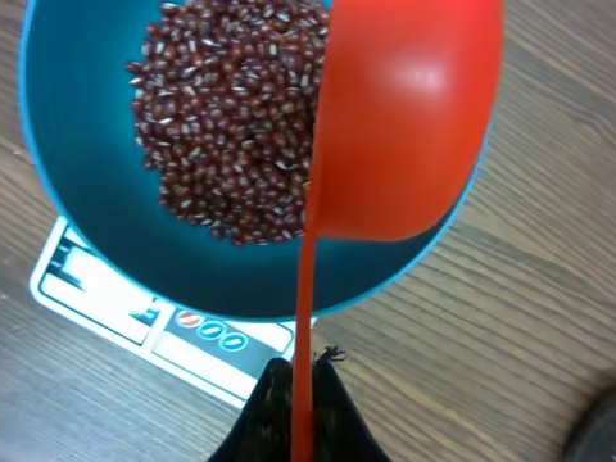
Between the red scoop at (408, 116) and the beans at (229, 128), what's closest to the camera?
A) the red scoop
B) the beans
A
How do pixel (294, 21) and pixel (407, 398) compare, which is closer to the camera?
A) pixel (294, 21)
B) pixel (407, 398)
A
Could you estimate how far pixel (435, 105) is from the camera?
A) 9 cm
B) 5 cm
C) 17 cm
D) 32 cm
A
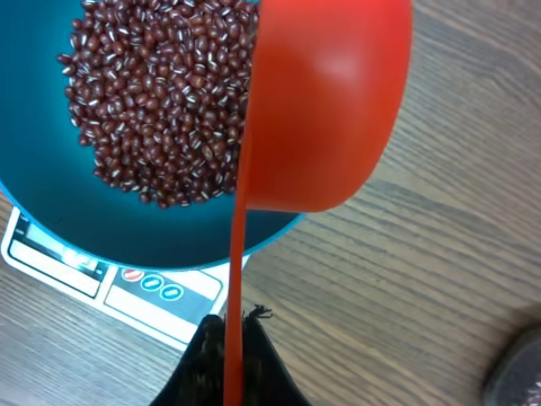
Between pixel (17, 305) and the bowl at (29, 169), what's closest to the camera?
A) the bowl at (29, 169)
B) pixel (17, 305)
A
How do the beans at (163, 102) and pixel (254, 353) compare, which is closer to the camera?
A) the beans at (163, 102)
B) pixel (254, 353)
B
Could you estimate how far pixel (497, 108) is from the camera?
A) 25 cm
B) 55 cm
A
